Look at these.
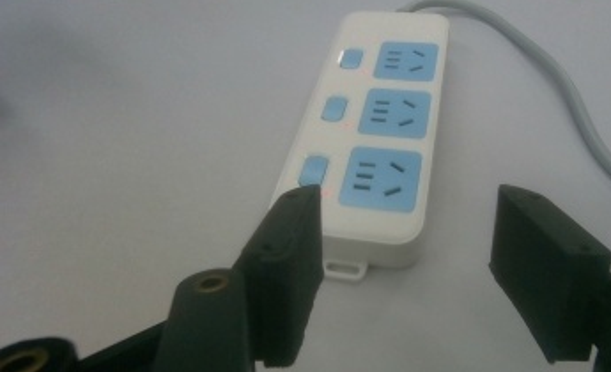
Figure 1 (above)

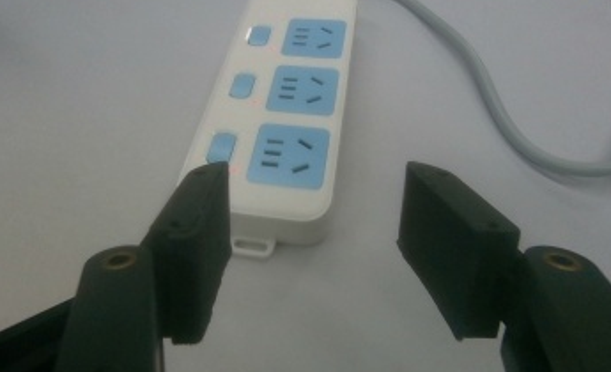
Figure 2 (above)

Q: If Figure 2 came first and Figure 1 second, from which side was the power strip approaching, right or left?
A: Left.
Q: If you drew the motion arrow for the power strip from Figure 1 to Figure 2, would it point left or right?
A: Left.
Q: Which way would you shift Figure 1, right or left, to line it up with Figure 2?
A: Left.
